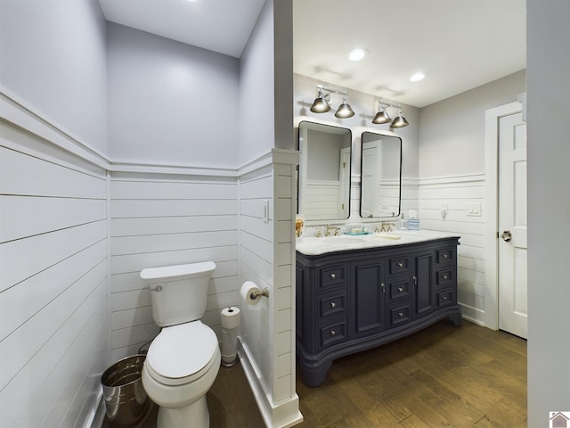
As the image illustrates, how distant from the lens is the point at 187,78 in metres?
1.66

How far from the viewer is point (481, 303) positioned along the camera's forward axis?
7.55ft

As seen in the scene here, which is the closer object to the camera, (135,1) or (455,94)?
(135,1)

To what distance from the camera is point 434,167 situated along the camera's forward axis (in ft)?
8.86

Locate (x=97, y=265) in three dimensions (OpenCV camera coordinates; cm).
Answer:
(-111, 30, 131)

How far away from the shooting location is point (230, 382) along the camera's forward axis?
60.2 inches

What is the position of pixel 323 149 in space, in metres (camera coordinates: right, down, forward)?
(0.38, -0.64, 2.19)

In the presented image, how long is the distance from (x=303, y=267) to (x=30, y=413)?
4.27 ft

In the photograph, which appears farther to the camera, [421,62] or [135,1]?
[421,62]

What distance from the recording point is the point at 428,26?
61.9 inches

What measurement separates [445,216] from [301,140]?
196 cm

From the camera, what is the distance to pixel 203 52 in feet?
5.57

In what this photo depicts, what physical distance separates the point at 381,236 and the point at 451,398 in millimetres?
1210

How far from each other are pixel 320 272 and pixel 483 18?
6.75 feet

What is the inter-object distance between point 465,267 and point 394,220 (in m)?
0.89

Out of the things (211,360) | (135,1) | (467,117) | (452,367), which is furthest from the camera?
(467,117)

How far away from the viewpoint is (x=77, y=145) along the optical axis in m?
1.04

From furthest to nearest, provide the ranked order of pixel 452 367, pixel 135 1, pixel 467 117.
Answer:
pixel 467 117, pixel 452 367, pixel 135 1

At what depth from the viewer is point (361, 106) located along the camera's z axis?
242 cm

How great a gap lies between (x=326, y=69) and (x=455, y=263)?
228 cm

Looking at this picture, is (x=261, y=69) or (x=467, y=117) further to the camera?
(x=467, y=117)

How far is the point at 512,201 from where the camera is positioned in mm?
2074

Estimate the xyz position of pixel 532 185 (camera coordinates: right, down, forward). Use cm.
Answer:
(64, -7, 57)
